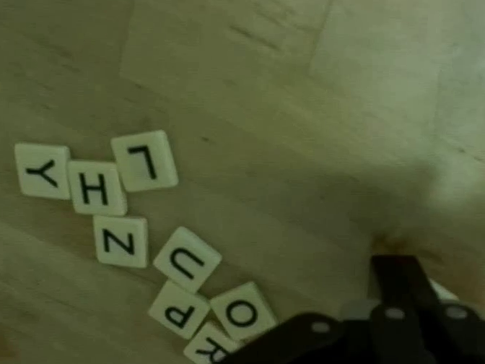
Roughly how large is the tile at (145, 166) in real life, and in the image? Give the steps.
True size ≈ 1.8 cm
Edge pixels: (138, 134), (151, 189)
Size in the image = √((151 - 138)² + (189 - 134)²) = 57 px
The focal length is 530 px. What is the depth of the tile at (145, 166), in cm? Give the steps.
Depth = focal length × true size / size in the image = 530 × 1.8 / 57 = 16.7 cm
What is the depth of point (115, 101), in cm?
17.2
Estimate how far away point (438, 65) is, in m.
0.150
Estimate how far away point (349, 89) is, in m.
0.157
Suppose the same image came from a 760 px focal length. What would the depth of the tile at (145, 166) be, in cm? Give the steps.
Depth = focal length × true size / size in the image = 760 × 1.8 / 57 = 24.0 cm
